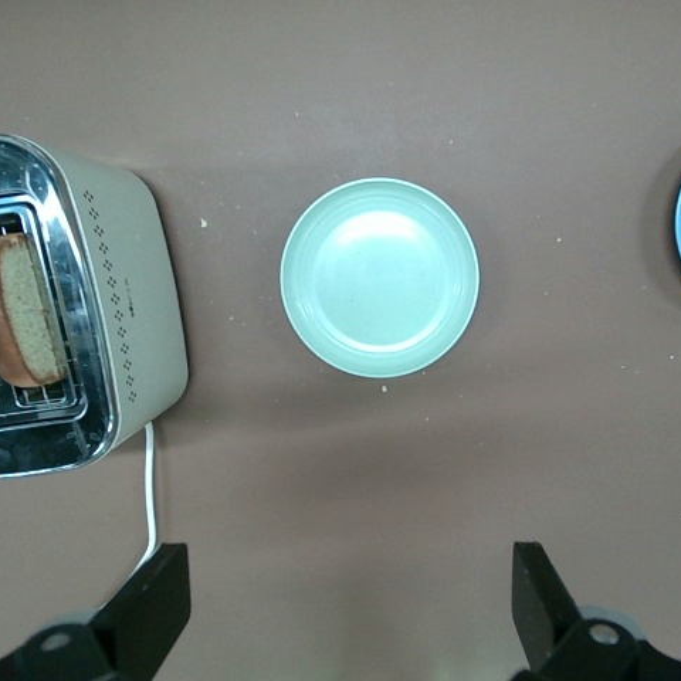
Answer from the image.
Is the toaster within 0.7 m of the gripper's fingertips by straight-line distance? Yes
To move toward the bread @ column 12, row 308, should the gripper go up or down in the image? Up
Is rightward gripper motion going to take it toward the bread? No
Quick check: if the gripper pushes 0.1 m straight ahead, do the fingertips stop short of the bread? Yes
